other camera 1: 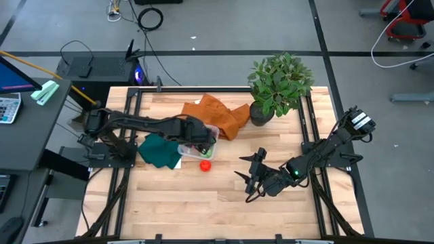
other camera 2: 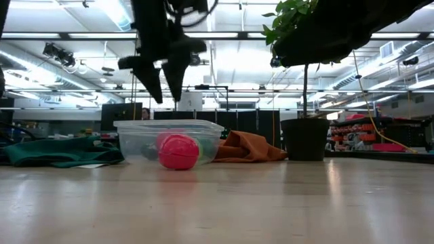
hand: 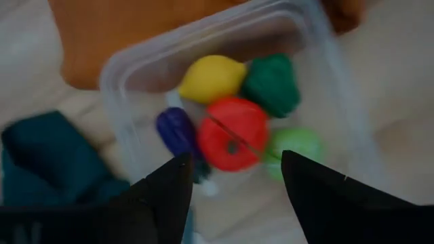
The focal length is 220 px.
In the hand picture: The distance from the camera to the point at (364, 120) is 0.217 metres.
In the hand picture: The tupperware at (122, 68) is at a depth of 0.163 metres.
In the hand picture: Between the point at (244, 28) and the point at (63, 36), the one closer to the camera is the point at (244, 28).
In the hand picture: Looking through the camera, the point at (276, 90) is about 0.180 metres away.
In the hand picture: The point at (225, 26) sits 0.166 metres from the camera.
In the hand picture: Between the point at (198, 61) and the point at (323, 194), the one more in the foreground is the point at (323, 194).
